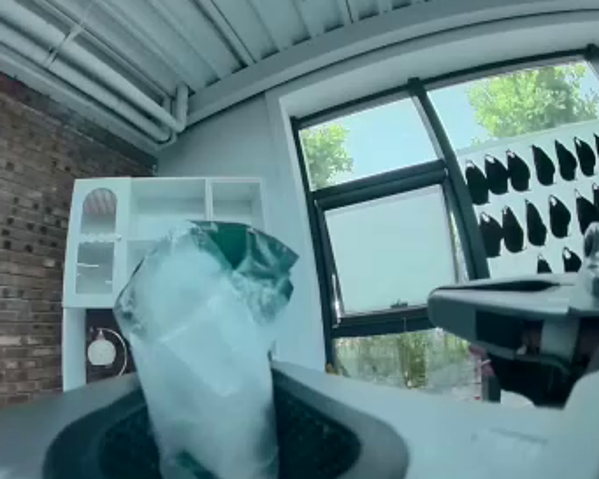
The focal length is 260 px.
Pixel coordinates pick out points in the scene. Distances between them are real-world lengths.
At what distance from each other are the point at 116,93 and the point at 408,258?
208.5cm

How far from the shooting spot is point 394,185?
1.657m

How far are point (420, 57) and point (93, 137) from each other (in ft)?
7.143

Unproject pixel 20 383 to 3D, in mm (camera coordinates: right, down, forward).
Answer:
(-1196, 712, 686)

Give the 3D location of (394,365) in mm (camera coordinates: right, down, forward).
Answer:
(603, 754, 1597)

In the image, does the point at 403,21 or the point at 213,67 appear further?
the point at 213,67

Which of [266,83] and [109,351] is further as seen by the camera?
[266,83]

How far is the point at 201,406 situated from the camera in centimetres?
7.2

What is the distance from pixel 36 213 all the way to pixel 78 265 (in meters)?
0.434

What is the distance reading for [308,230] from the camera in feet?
5.284

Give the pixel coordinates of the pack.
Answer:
(208, 353)

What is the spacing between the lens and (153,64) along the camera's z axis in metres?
1.409

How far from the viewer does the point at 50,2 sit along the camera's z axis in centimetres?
69.6

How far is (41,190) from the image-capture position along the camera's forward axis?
0.932 meters

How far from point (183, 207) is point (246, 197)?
14.50 inches

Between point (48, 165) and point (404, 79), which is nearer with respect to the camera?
point (48, 165)

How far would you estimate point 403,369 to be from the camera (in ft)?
5.211

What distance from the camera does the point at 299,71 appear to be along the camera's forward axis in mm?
1598
